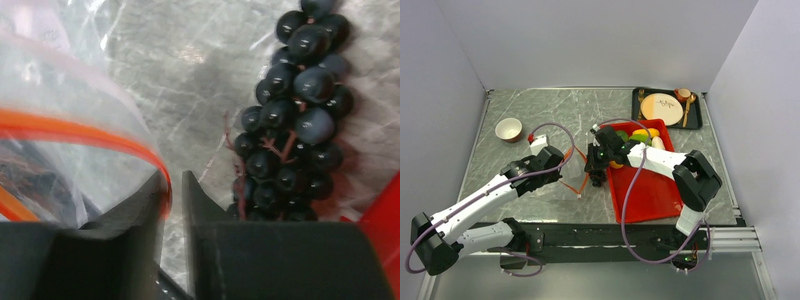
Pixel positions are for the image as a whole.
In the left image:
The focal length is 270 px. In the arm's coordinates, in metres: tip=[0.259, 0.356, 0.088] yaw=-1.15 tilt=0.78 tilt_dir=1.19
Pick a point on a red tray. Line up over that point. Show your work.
Red tray: at (382, 227)
Spot straight below the gripper: (233, 139)
Gap right in the picture ≈ 0.093 m
Gap up in the picture ≈ 0.008 m (measured in the arm's xy plane; from this camera angle, the point appears below the landing spot)
Picture right, in the arm's axes = (cos(yaw), sin(yaw)) = (cos(-1.15), sin(-1.15)) = (0.408, -0.913)
Picture up, in the arm's axes = (-sin(yaw), cos(yaw)) = (0.913, 0.408)
Move = gap right × picture right + gap up × picture up = 0.093 × (0.408, -0.913) + 0.008 × (0.913, 0.408) = (0.045, -0.082) m
Goal = tip + move = (0.259, 0.356) + (0.045, -0.082) = (0.304, 0.274) m
Distance to move = √(0.045² + (-0.082)²) = 0.094 m
Lined up already (within 0.02 m)? 0.094 ≥ 0.02, so no
